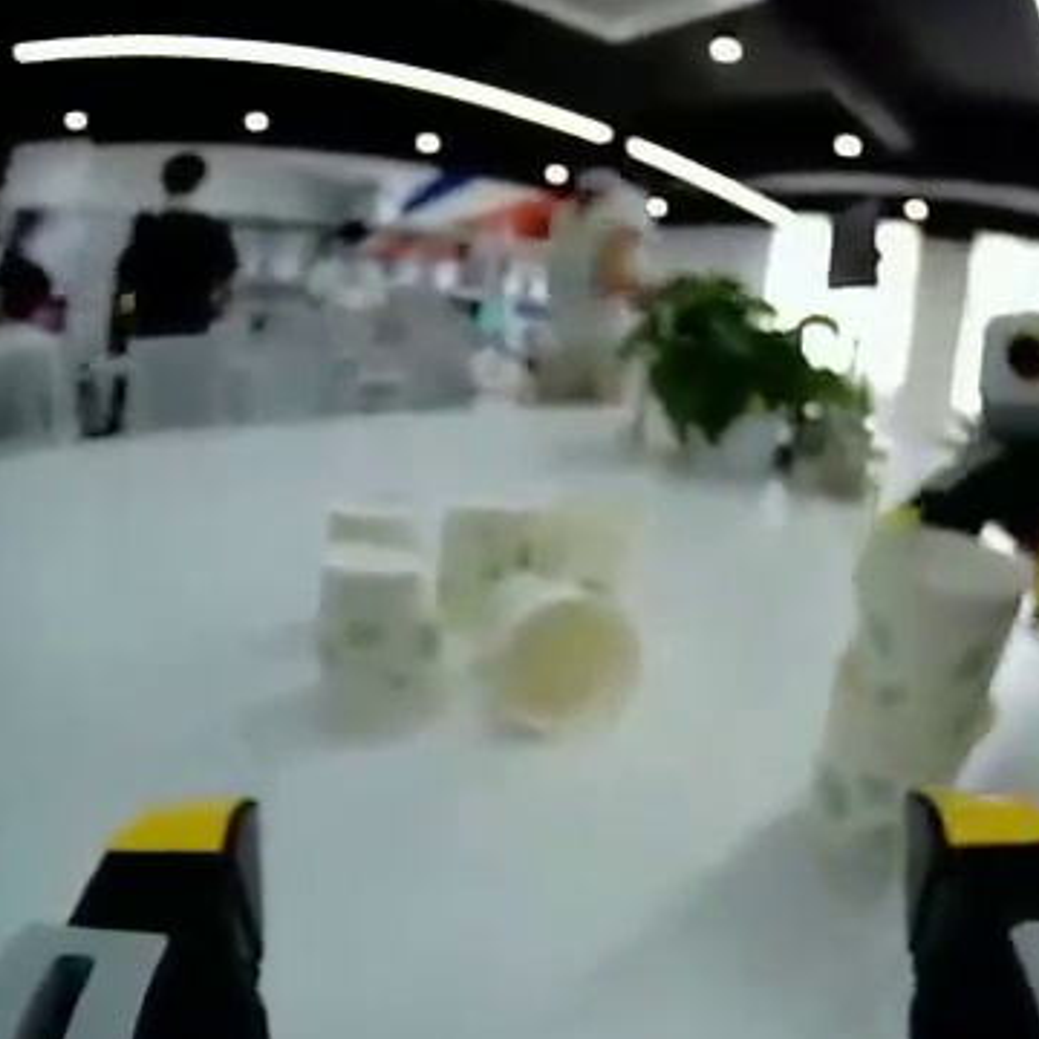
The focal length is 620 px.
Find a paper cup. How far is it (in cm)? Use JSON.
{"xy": [567, 647], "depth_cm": 29.9}
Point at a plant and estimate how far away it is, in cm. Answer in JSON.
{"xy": [708, 344], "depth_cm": 83.6}
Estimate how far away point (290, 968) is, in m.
0.16
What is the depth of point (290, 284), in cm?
440.1
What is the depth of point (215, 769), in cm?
24.1
